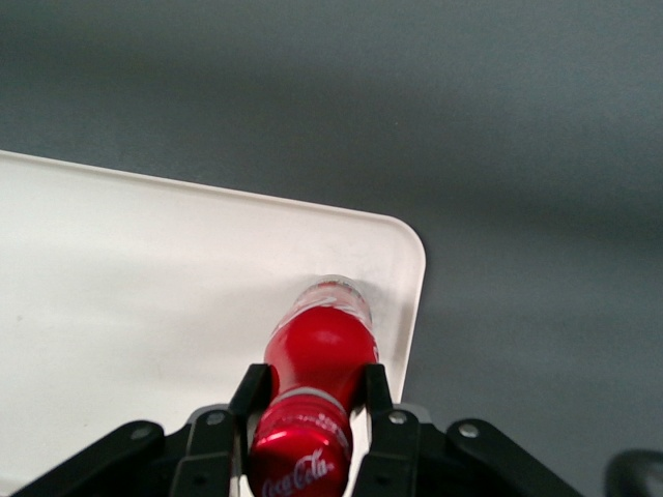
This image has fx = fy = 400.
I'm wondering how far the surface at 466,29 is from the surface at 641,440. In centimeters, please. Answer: ~35.0 cm
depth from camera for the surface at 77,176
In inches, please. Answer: ~12.0 in
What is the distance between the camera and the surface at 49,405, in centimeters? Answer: ~31.1 cm
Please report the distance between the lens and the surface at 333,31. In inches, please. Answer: ~12.0 in
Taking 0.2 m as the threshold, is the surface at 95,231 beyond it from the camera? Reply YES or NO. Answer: YES
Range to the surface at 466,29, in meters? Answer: ~0.304 m
